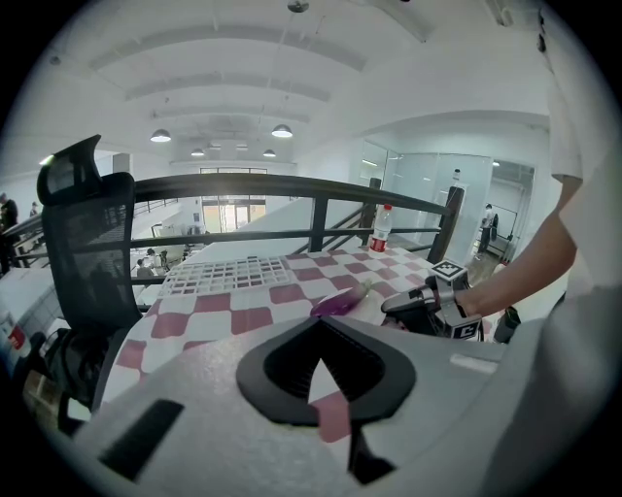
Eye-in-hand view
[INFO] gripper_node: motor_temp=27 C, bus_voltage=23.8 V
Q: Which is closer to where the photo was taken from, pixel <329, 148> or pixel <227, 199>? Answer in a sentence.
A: Between pixel <227, 199> and pixel <329, 148>, the nearer to the camera turns out to be pixel <329, 148>.
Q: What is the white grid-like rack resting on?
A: the checkered tablecloth
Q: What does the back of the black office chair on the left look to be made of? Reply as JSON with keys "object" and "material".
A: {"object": "office chair back", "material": "mesh"}
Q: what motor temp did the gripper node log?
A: 27 C
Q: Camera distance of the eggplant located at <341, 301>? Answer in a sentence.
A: Relative to the camera, the eggplant located at <341, 301> sits at a depth of 29 cm.
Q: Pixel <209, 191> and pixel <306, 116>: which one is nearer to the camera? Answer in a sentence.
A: Measured from the camera, the closer of pixel <209, 191> and pixel <306, 116> is pixel <209, 191>.
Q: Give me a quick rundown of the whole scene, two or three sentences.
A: Fisheye view of a table with a red and white checkered cover, set beside a dark railing in a bright, white, high-ceilinged indoor space. On the table are a purple item, a white grid rack and a clear bottle with a red label, and someone's arm reaches in from the right with a black device at the hand. There's a black office chair on the left, and hanging lamps and a few people in the background.
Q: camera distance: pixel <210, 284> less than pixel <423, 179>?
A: Yes
